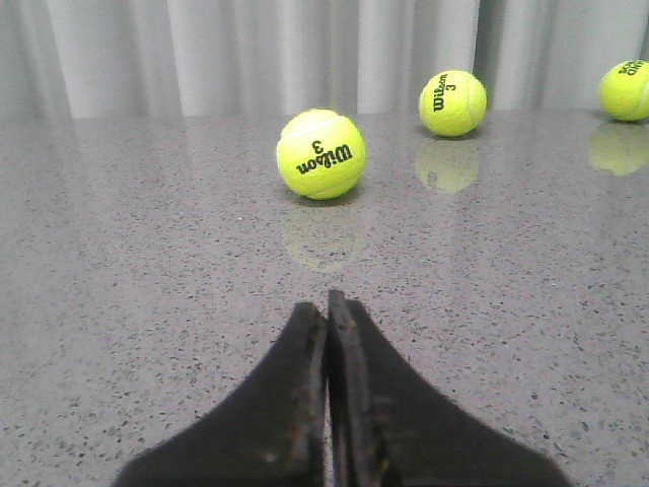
- The spot at x=98, y=75 — depth? Use centimetres. Just the number.
= 64.2
- What distance is there between the spot at x=70, y=419 and the spot at x=170, y=80? Use centimetres. Just the number.
= 53.2
- Give me the depth of the spot at x=472, y=114. Use centimetres. Just the number.
= 49.9
